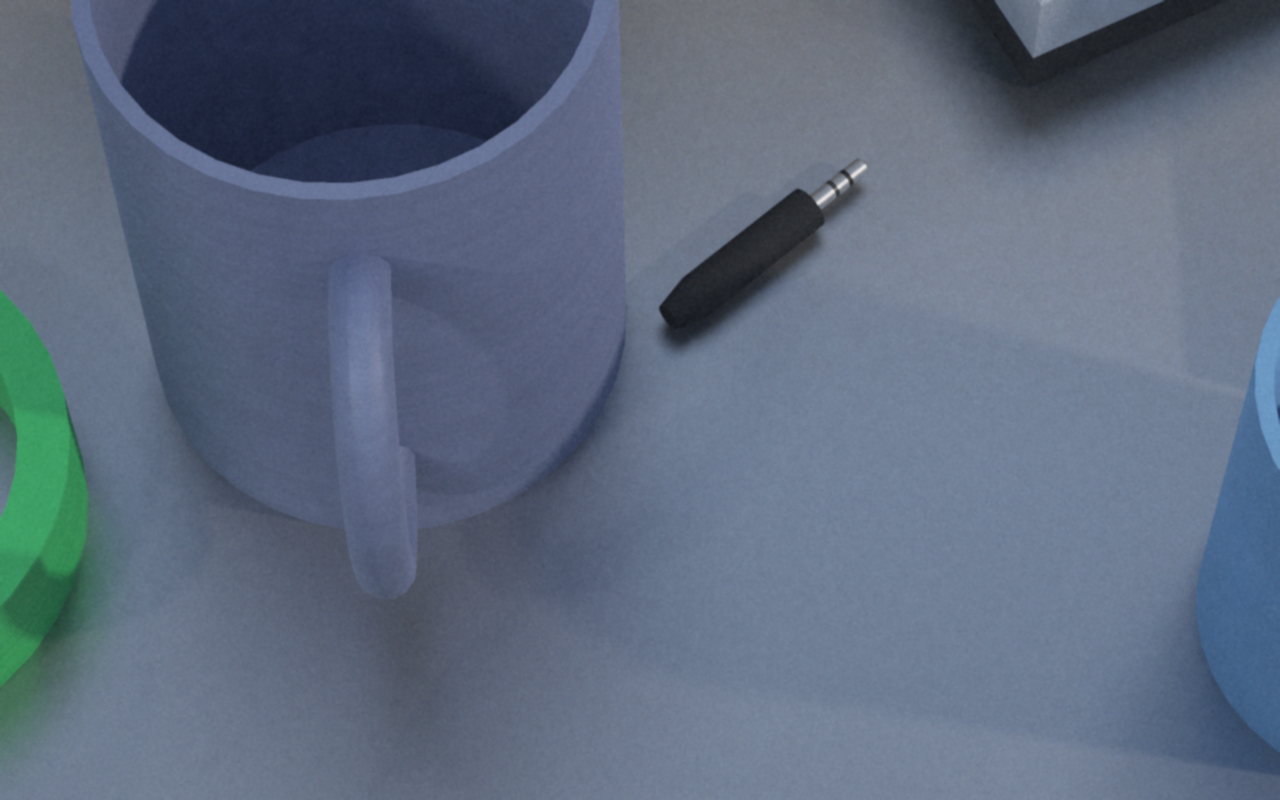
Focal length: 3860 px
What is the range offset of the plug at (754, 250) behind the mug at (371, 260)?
10.3 centimetres farther.
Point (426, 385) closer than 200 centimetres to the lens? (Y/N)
Y
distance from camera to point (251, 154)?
Around 71.9 centimetres.
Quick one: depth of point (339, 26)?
Maybe 69.8 centimetres.
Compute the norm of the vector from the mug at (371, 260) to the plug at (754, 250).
12.1 centimetres
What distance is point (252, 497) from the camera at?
Its depth is about 69.4 centimetres.
